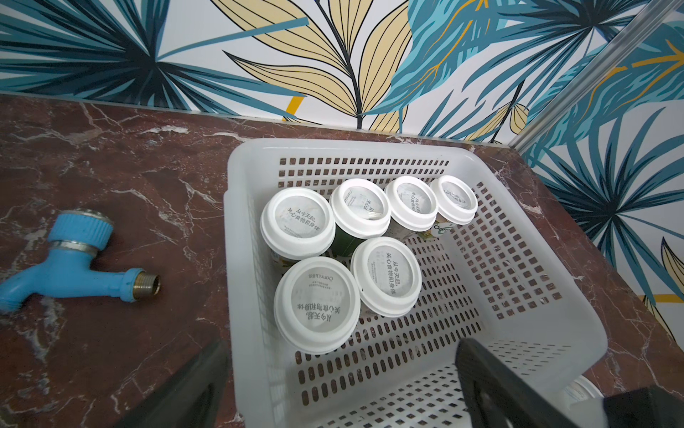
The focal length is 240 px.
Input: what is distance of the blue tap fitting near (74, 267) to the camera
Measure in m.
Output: 0.204m
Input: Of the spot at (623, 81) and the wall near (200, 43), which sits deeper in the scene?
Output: the spot at (623, 81)
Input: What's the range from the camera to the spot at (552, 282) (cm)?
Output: 28.1cm
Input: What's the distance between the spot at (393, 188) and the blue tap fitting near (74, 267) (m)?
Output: 0.313m
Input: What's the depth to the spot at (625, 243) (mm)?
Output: 540mm
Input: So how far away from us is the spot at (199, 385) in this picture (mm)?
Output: 77mm
